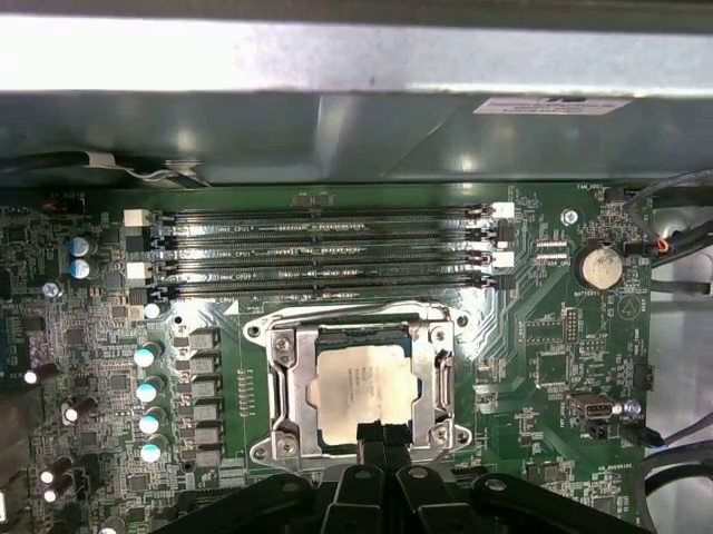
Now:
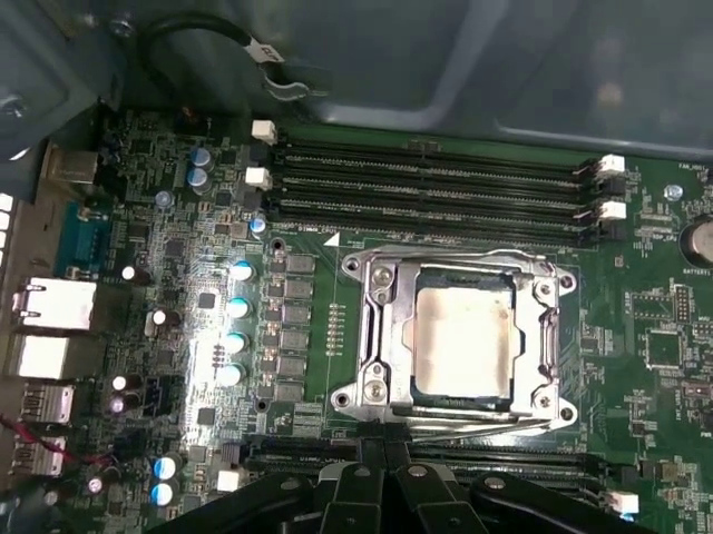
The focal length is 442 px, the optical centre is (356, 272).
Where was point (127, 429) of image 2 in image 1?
[68, 505]
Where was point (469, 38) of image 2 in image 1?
[322, 146]
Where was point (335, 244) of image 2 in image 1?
[235, 312]
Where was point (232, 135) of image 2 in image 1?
[110, 209]
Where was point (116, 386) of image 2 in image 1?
[45, 480]
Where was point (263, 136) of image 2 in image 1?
[136, 226]
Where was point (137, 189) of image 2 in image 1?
[22, 281]
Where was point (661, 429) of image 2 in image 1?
[546, 437]
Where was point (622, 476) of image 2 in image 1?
hidden
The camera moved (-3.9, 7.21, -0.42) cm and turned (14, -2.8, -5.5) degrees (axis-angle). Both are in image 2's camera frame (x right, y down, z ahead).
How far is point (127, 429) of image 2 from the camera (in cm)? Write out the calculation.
Same point in image 1: (68, 505)
Lens distortion: small
With the camera's turn undone = (68, 505) rotated by (-14, 2.8, 5.5) degrees = (23, 620)
Parallax in y = 620 - 429 = 191 px
Pixels from centre = 620 - 272 = 348 px
Depth = (focal length * move down - pixels from centre * move ahead) / parallax = (442 * 7.21 - 348 * (-0.42)) / 191 = (3186.82 - (-146.16)) / 191 = 3332.98 / 191 = 17.5 cm
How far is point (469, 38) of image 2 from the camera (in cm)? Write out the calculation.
Same point in image 1: (322, 146)
Lens distortion: small
With the camera's turn undone = (322, 146) rotated by (-14, 2.8, 5.5) degrees = (351, 256)
Parallax in y = 256 - 38 = 218 px
Pixels from centre = 256 - 272 = -16 px
Depth = (focal length * move down - pixels from centre * move ahead) / parallax = (442 * 7.21 - (-16) * (-0.42)) / 218 = (3186.82 - 6.72) / 218 = 3180.1 / 218 = 14.6 cm
